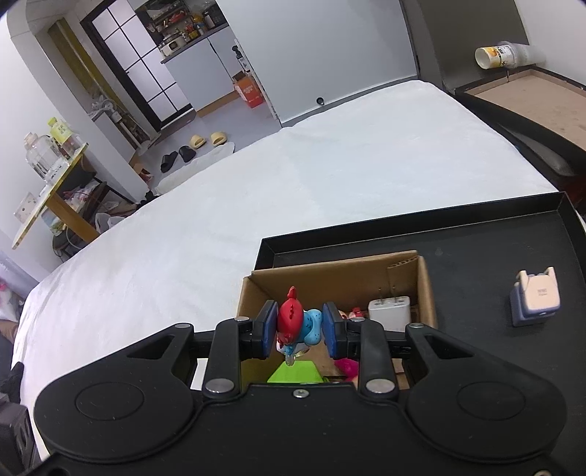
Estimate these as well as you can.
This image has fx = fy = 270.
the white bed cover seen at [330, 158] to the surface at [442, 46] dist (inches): 19
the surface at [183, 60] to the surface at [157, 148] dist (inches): 38
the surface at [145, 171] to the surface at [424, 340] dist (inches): 95
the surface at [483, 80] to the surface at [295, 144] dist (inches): 20
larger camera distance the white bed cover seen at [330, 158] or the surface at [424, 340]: white bed cover seen at [330, 158]
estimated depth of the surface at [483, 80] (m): 0.46
